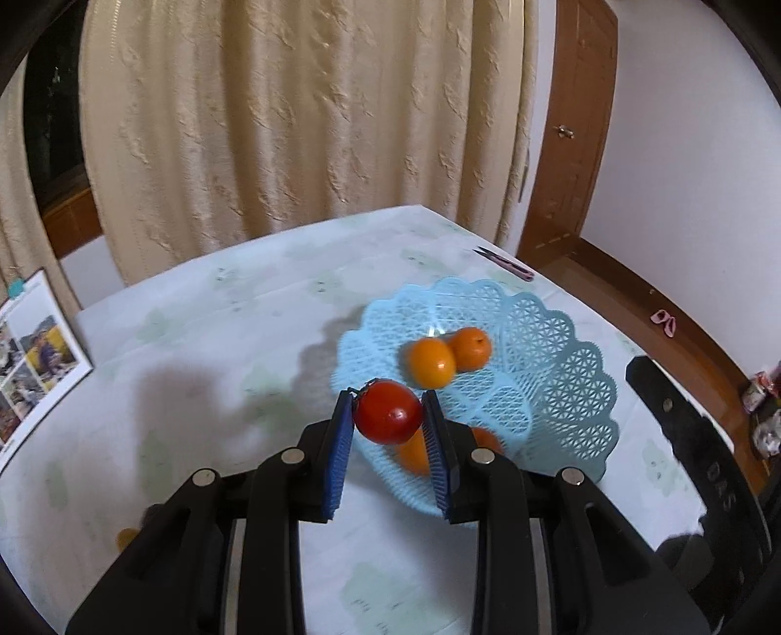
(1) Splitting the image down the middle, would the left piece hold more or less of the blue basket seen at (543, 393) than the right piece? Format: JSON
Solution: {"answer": "less"}
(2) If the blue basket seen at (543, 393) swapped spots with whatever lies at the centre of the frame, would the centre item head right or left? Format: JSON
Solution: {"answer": "right"}
